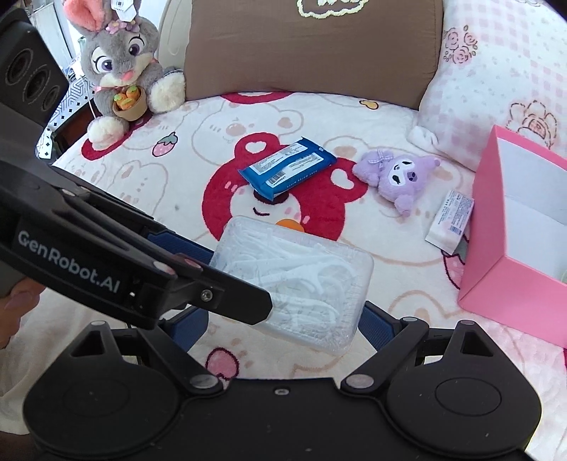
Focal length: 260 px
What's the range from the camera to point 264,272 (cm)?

It's 12 centimetres away.

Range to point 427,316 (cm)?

About 22 centimetres.

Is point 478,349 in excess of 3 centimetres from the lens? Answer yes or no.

yes

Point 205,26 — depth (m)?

Approximately 0.43 metres.

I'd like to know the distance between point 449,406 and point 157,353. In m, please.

They're about 0.07 metres apart.

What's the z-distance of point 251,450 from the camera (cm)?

Its depth is about 4 centimetres.

